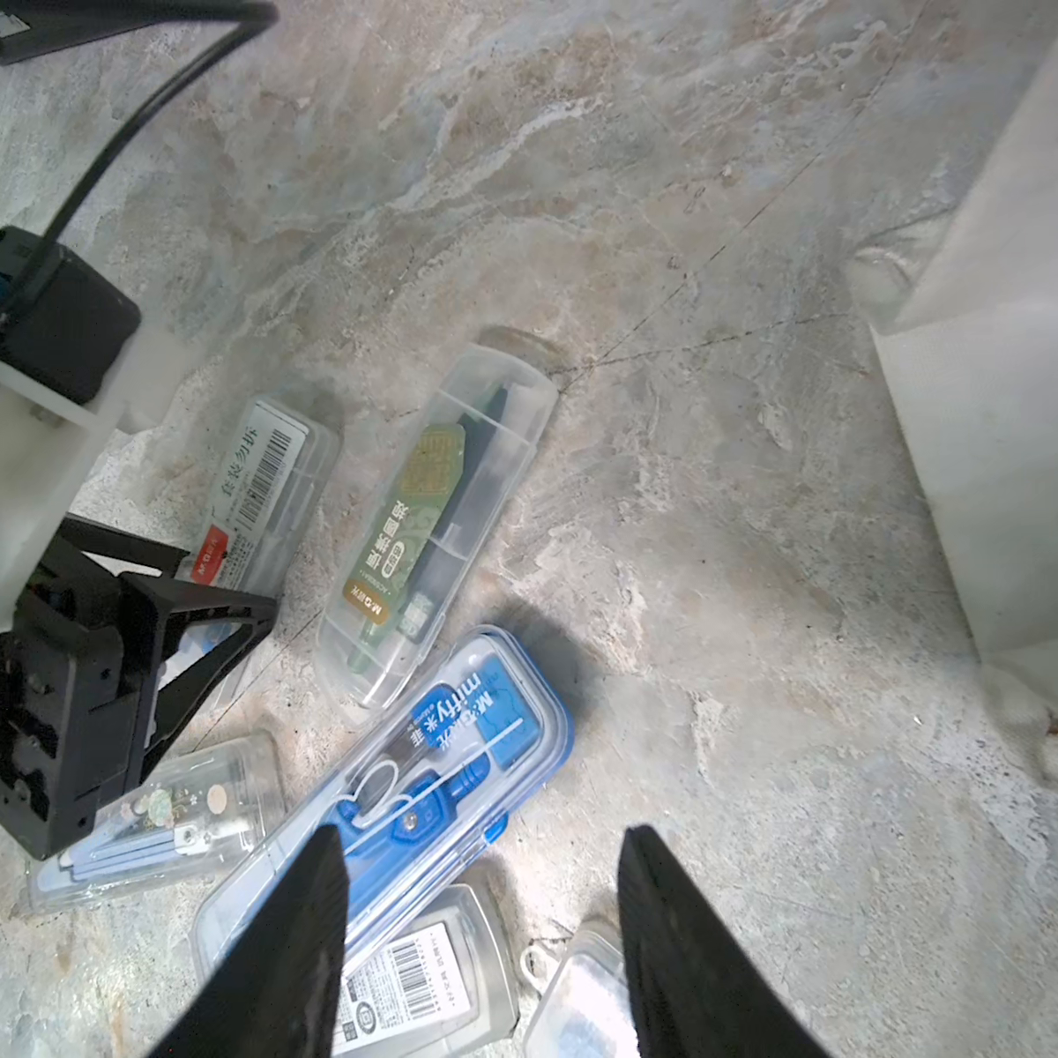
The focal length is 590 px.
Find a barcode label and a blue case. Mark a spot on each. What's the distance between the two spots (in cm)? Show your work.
Barcode label: at (400, 994), depth ≈ 19.3 cm
Blue case: at (465, 747), depth ≈ 19.3 cm
Difference in the image plane ≈ 7.8 cm
Depth difference = 19.3 − 19.3 = 0.0 cm
Total distance = √(difference in the image plane² + depth difference²) = √(7.8² + 0.0²) = 7.8 cm
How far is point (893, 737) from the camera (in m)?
0.168
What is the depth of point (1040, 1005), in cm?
15.0
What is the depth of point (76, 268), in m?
0.155
